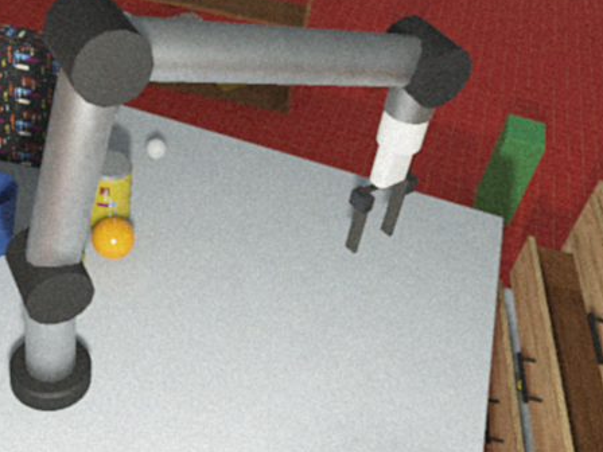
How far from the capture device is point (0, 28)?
1.192 meters

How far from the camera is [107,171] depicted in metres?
1.158

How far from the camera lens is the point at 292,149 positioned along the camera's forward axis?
2799 mm

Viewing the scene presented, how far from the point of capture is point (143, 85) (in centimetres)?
72.6

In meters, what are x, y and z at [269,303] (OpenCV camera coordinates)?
(-0.047, 0.113, 1.175)

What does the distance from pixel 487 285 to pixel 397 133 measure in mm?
402

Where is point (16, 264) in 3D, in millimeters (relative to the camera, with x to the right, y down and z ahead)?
(-309, 42, 849)

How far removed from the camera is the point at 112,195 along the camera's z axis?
1.170m

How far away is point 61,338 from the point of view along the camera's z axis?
35.73 inches

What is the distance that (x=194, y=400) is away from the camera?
1.016m

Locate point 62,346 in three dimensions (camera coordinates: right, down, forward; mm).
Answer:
(-279, 141, 918)

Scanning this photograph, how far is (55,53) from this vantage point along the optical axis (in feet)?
2.324

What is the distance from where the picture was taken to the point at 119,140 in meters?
1.407
